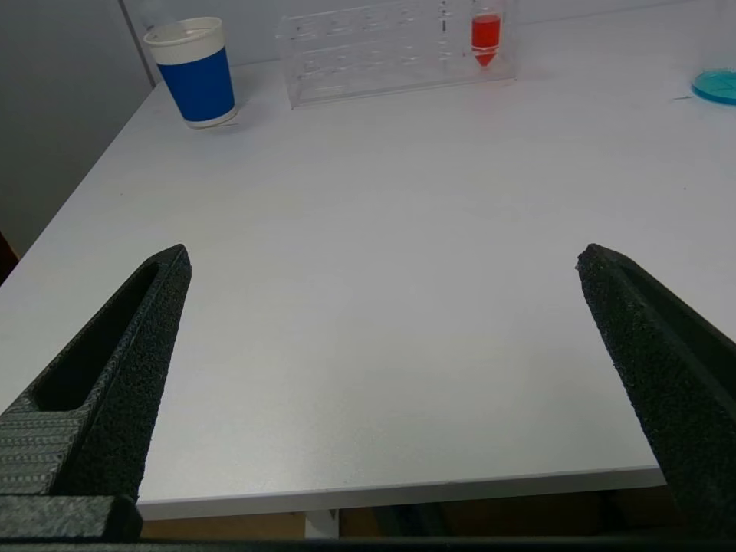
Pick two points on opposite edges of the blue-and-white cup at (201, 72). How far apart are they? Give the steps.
Actual size: about 6.5 cm
Edge pixels: (164, 79), (228, 67)
Size in pixels = sqrt((228 - 164)^2 + (79 - 67)^2) = 65 px
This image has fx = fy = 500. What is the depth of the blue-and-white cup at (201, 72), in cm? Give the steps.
Depth = focal length * actual size / size in pixels = 500 * 6.5 / 65 = 50.0 cm
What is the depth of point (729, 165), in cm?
34.8
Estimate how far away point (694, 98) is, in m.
0.428
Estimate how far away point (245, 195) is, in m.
0.412
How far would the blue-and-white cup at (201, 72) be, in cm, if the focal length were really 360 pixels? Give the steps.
Depth = focal length * actual size / size in pixels = 360 * 6.5 / 65 = 36.0 cm
